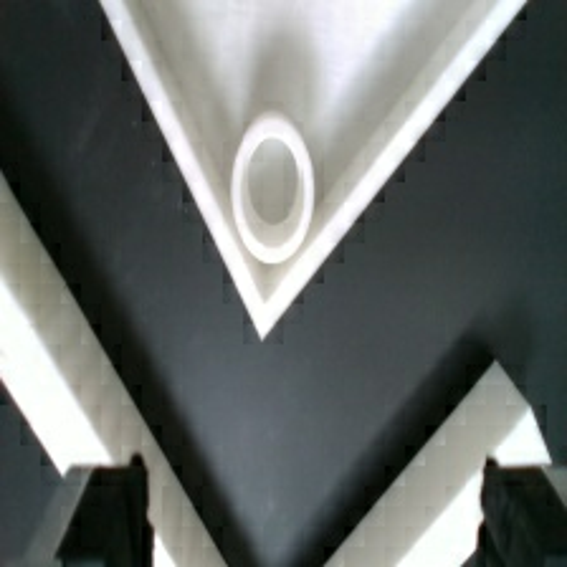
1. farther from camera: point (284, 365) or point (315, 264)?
Between point (315, 264) and point (284, 365), the one that lies farther from the camera is point (284, 365).
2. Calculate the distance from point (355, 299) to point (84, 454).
The direct distance between point (355, 299) and point (84, 454) works out to 0.129 m.
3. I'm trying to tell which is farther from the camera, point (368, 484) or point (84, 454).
Checking point (368, 484) against point (84, 454), the farther from the camera turns out to be point (368, 484).
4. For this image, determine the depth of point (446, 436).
In camera coordinates, point (446, 436) has a depth of 0.197 m.
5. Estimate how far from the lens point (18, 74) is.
Measured from the camera, point (18, 74) is 0.173 m away.
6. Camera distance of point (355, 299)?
Measured from the camera, point (355, 299) is 0.197 m away.
